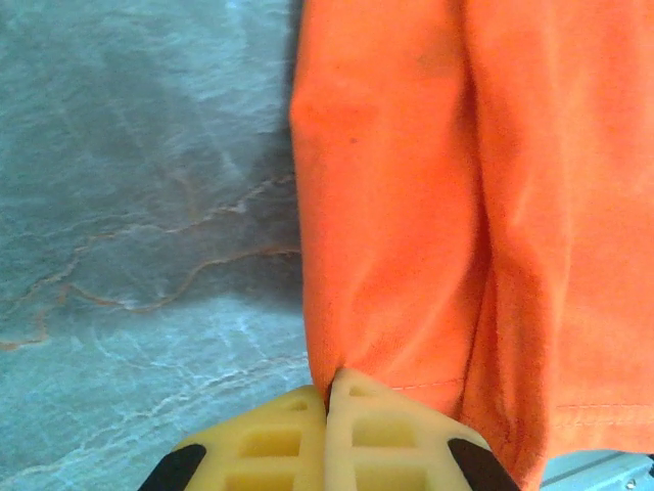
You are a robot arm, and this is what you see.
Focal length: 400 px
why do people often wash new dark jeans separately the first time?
the dye can bleed onto other clothes

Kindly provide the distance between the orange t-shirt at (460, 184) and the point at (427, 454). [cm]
About 9.4cm.

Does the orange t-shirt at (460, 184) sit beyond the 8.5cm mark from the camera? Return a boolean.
true

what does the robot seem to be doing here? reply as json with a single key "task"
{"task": "gripping or handling a piece of cloth, maybe to fold or move it"}

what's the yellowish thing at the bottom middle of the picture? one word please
gripper

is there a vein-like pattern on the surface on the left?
yes, there is

